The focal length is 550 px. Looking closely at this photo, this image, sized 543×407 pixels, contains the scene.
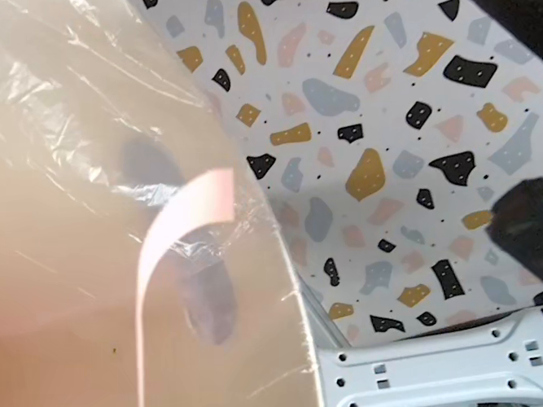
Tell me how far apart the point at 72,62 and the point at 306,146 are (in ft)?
1.738

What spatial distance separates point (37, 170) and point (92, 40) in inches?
1.80

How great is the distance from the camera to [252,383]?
8.17 inches

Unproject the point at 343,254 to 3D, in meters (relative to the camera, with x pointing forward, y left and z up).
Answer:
(0.757, -0.086, -0.067)

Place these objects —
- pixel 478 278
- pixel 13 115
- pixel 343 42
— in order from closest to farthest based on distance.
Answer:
pixel 13 115 < pixel 343 42 < pixel 478 278

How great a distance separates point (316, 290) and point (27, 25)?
0.664 metres

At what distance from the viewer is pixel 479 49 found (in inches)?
24.12

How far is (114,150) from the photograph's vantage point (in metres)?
0.189

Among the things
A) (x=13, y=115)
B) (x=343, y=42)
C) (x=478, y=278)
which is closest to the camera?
(x=13, y=115)

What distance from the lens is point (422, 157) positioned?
2.216ft

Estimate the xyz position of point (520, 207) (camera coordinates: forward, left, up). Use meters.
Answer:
(0.126, -0.048, -0.002)

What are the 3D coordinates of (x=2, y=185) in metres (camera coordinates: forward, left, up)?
(0.182, 0.097, 0.006)

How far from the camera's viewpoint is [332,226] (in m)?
0.741

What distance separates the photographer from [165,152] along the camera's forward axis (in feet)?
0.650

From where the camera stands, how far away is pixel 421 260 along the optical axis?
2.427 ft

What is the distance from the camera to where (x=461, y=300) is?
76.1 centimetres

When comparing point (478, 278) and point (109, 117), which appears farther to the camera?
point (478, 278)

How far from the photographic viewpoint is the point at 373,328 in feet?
2.659

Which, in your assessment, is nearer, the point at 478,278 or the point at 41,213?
the point at 41,213

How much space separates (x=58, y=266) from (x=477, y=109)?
0.533 m

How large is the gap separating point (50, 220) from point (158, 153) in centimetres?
4.6

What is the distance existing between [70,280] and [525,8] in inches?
7.23

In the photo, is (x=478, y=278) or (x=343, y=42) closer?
(x=343, y=42)
